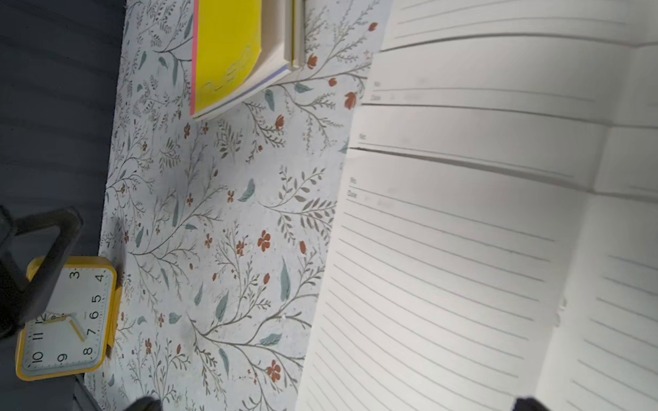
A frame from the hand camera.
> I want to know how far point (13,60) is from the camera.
around 56.9 centimetres
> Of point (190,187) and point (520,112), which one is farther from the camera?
point (190,187)
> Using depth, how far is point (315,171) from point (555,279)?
around 16.9 centimetres
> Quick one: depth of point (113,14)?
around 65.8 centimetres
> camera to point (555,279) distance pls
around 15.6 centimetres
